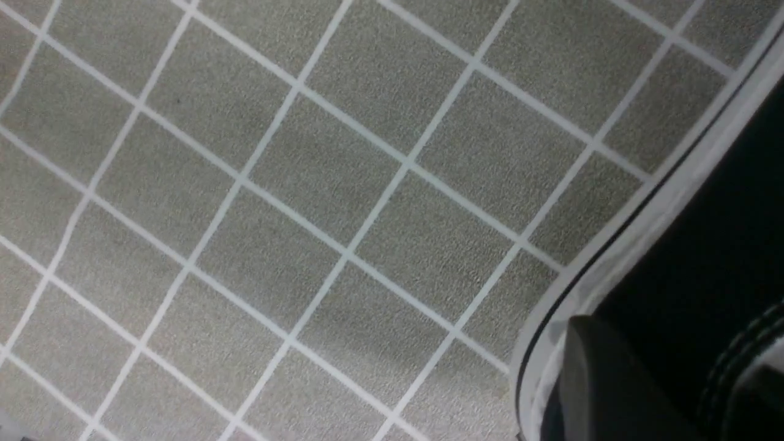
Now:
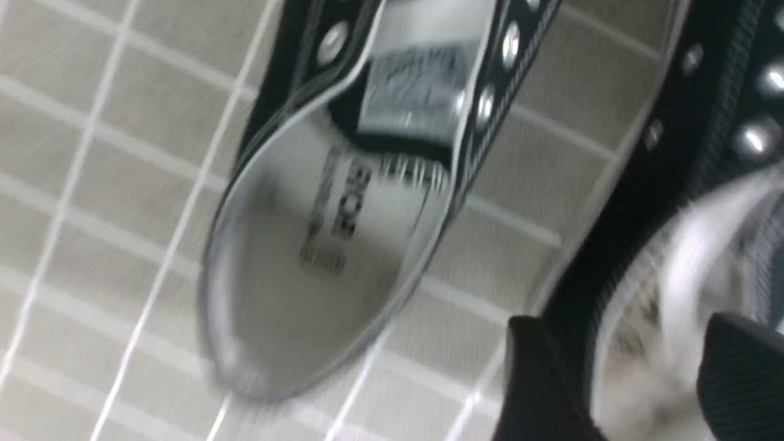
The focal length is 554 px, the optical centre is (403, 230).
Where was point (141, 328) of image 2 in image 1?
[404, 401]
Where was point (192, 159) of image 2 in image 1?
[515, 221]
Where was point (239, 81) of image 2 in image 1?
[597, 139]
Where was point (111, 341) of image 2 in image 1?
[365, 409]
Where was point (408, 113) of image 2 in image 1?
out of view
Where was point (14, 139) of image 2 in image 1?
[312, 168]
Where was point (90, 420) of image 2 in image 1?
out of view
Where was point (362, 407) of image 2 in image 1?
out of view
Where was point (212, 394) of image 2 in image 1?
out of view
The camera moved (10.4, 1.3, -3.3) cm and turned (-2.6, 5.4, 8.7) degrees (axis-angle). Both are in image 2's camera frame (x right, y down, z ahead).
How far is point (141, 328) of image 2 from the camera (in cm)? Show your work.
In image 1: (404, 401)
Lens distortion: small
Corrected for the turn = (404, 401) rotated by (2.6, -5.4, -8.7) degrees = (376, 376)
Disparity in x = 376 − 141 = 235 px
Pixels from centre = 376 − 403 = -27 px
Depth = (focal length × move right − pixels from centre × move ahead) ÷ disparity = (554 × 10.4 − (-27) × (-3.3)) ÷ 235 = (5761.6 − 89.1) ÷ 235 = 5672.5 ÷ 235 = 24.1 cm
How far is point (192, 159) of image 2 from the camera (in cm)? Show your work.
In image 1: (515, 221)
Lens distortion: small
Corrected for the turn = (515, 221) rotated by (2.6, -5.4, -8.7) degrees = (457, 183)
Disparity in x = 457 − 192 = 265 px
Pixels from centre = 457 − 403 = 54 px
Depth = (focal length × move right − pixels from centre × move ahead) ÷ disparity = (554 × 10.4 − 54 × (-3.3)) ÷ 265 = (5761.6 − (-178.2)) ÷ 265 = 5939.8 ÷ 265 = 22.4 cm
